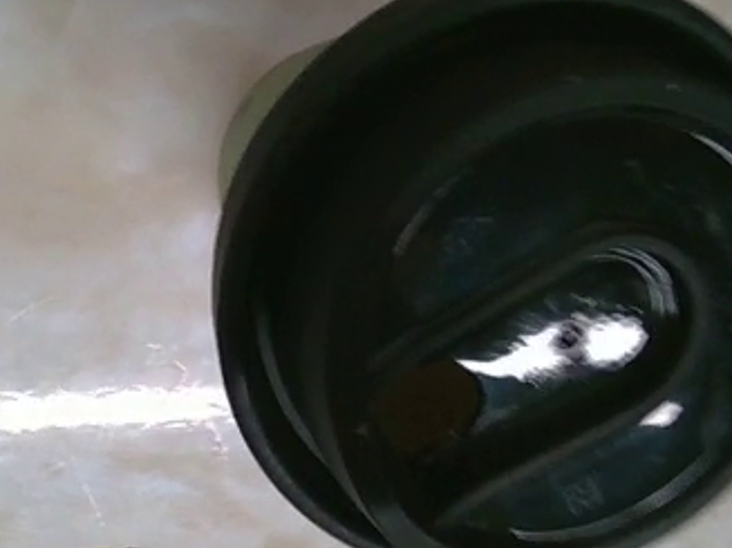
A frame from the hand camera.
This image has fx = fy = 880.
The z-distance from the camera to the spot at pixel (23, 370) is 0.218 m.
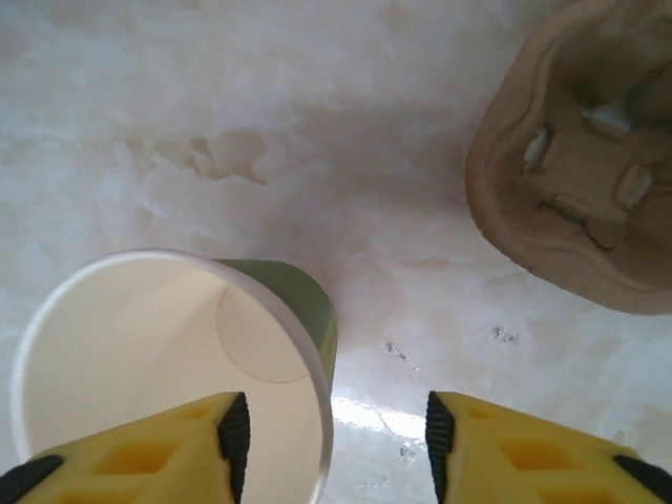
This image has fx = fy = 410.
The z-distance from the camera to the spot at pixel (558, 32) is 0.145 m.
